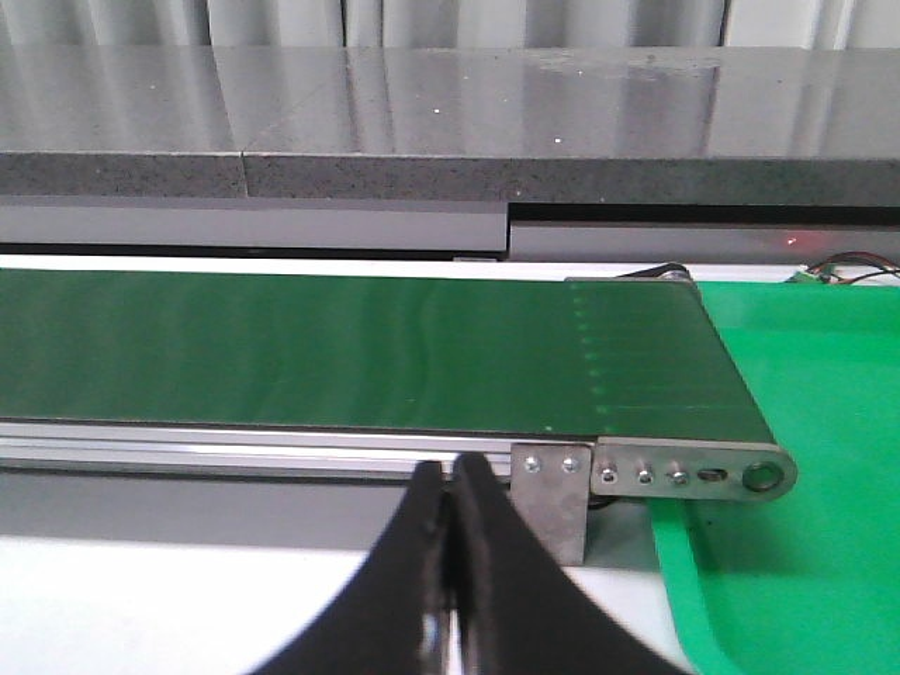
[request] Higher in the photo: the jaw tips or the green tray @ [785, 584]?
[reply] The jaw tips are higher in the photo.
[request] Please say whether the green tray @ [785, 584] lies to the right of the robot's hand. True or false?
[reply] True
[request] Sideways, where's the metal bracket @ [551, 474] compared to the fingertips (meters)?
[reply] Maybe 0.042 meters to the right.
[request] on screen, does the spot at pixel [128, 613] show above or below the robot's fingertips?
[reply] In the picture, the spot at pixel [128, 613] is below the robot's fingertips.
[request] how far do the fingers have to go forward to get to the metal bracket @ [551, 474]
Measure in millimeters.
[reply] 159 millimeters forward.
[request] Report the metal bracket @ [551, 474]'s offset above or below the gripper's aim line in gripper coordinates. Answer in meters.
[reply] Shift 0.096 meters down.
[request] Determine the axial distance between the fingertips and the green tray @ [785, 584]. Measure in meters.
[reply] 0.151 meters from the fingertips.
